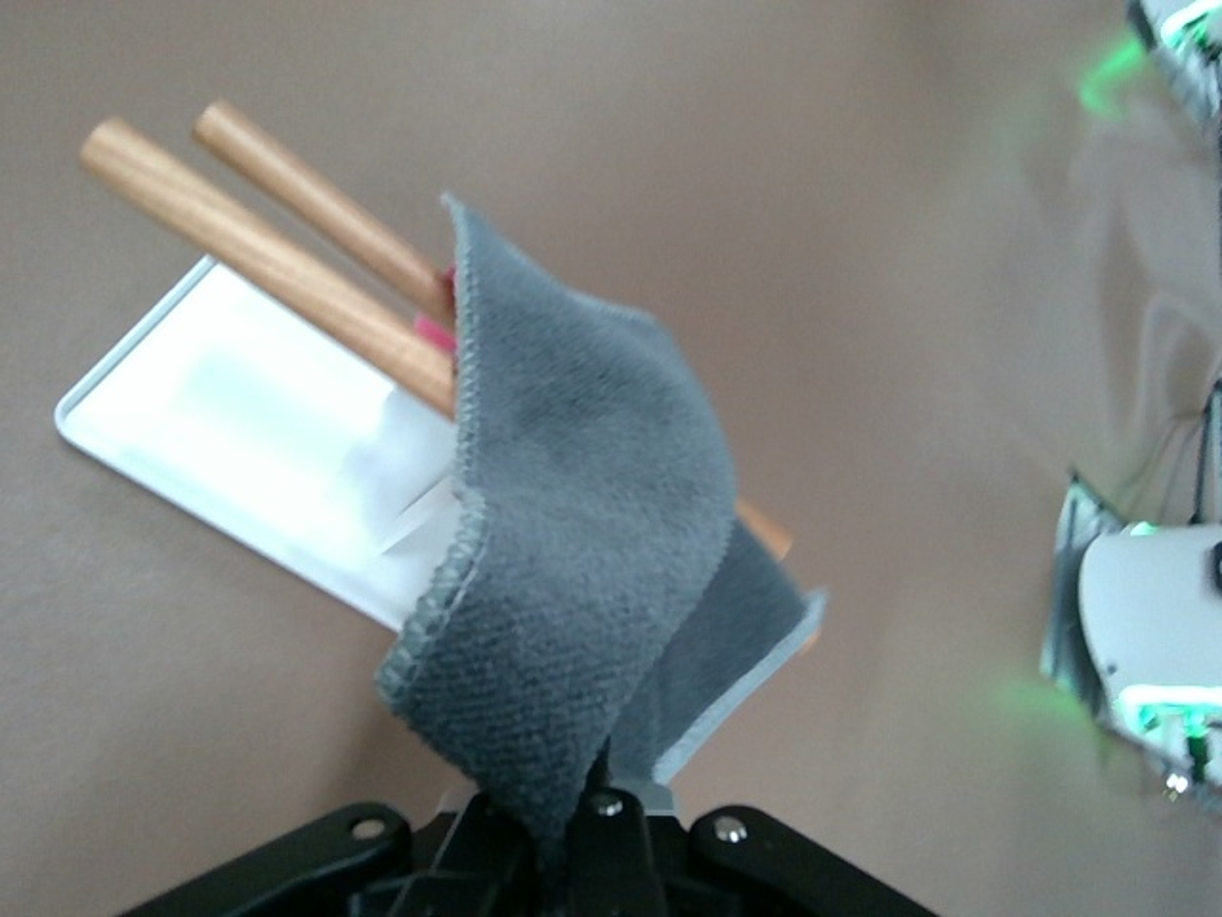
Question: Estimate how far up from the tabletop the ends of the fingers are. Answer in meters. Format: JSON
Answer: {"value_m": 0.147}

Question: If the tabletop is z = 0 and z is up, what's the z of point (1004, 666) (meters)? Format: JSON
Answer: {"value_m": 0.000}

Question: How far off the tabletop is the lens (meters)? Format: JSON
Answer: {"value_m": 0.302}

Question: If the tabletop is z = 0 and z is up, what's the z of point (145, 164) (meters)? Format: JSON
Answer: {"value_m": 0.132}

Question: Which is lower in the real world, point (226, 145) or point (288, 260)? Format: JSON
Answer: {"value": "point (226, 145)"}

